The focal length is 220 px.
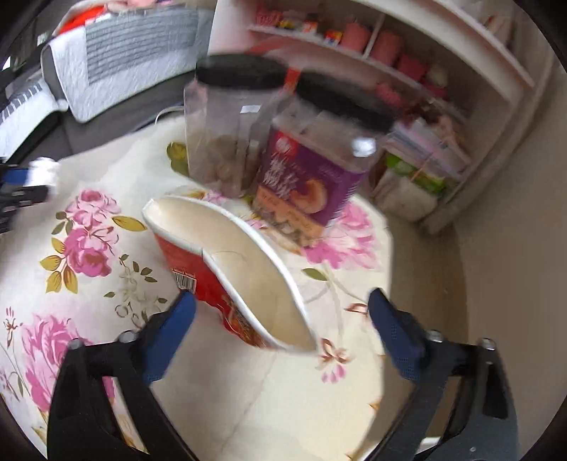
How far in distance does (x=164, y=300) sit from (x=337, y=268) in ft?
0.61

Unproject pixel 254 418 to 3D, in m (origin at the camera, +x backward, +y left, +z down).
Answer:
(-0.133, 0.025, 0.157)

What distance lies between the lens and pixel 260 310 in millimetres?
118

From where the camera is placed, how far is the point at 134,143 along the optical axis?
29.6cm

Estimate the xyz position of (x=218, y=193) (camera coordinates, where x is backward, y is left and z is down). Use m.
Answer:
(-0.264, 0.082, -0.049)

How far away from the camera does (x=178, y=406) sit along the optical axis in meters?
0.12

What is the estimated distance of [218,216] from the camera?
13.2 cm

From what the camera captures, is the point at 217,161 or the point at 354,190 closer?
the point at 354,190

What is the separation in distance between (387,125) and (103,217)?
32.0 cm

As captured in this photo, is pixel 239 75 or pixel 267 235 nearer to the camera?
pixel 239 75

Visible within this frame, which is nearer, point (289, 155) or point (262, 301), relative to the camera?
point (262, 301)

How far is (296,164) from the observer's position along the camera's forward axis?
18.2 centimetres

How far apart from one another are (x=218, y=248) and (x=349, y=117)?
13.0cm

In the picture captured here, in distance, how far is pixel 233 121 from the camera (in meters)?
0.18

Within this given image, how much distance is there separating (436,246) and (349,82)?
806 mm

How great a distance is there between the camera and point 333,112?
0.14m

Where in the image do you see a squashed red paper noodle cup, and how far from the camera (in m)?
(233,269), 0.124 m

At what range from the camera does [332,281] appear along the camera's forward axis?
22.9cm
